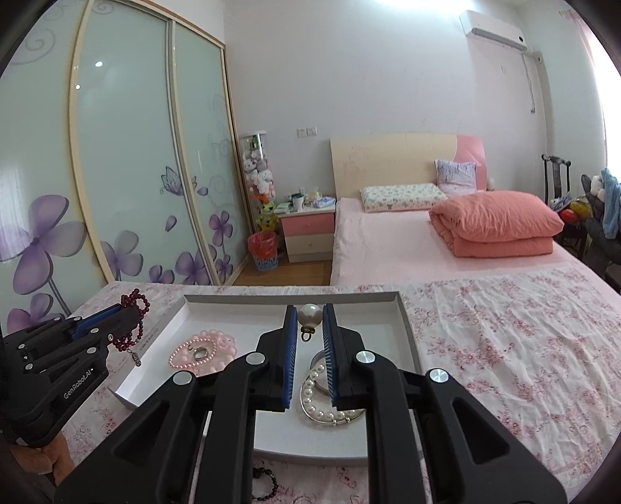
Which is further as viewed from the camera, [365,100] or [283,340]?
[365,100]

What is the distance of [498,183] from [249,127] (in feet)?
8.424

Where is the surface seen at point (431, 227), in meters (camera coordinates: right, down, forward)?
(0.731, -0.147, 1.317)

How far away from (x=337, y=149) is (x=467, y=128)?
131.2 cm

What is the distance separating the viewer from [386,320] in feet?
0.939

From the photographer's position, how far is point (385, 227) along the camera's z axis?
1.400m

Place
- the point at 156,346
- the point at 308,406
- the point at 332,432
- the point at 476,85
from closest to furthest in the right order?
the point at 332,432 → the point at 308,406 → the point at 156,346 → the point at 476,85

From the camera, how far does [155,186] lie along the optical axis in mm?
1126

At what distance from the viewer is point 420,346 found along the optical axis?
24.1 centimetres

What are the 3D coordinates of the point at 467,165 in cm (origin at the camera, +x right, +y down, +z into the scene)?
(141.3, -77.1, 170.8)

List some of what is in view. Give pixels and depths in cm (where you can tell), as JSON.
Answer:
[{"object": "bed", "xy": [427, 248], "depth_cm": 110.0}, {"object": "red beads", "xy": [136, 302]}, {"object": "tray", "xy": [408, 330], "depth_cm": 23.4}, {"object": "large pearl pendant", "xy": [309, 315], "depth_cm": 12.0}, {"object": "dark bead bracelet", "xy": [268, 485]}, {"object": "ring", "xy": [201, 353]}]

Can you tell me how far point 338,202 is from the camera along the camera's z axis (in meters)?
2.025

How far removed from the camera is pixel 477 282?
1.059 feet

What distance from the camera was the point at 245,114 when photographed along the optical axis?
6.397 ft

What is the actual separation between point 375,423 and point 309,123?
7.305ft

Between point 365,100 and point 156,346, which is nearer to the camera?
point 156,346

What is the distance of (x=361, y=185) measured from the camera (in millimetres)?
2020

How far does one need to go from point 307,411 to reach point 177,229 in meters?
1.444
